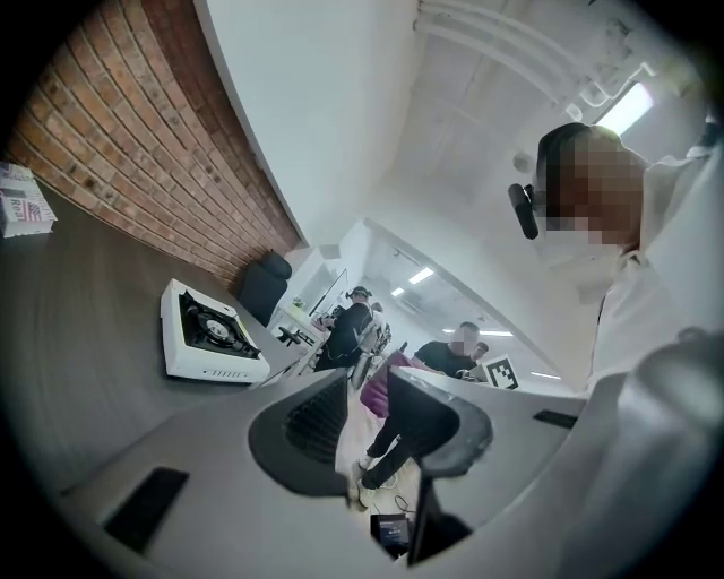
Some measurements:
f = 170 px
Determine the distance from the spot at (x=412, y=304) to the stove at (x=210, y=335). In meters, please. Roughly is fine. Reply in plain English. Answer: distance from the spot at (x=412, y=304) to the stove at (x=210, y=335) is roughly 5.5 meters
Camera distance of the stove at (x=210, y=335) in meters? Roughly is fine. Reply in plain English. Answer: The distance from the camera to the stove at (x=210, y=335) is 0.3 meters.
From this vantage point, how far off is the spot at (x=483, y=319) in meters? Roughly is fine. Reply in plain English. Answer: Relative to the camera, the spot at (x=483, y=319) sits at a depth of 3.9 meters.
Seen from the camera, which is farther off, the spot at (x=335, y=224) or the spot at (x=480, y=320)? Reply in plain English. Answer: Comparing the spot at (x=480, y=320) and the spot at (x=335, y=224), the more distant object is the spot at (x=480, y=320).
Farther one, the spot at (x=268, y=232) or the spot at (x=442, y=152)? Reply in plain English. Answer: Between the spot at (x=268, y=232) and the spot at (x=442, y=152), the one lying at greater depth is the spot at (x=442, y=152).
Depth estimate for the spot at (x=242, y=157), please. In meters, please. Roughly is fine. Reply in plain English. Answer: Looking through the camera, the spot at (x=242, y=157) is about 0.6 meters away.
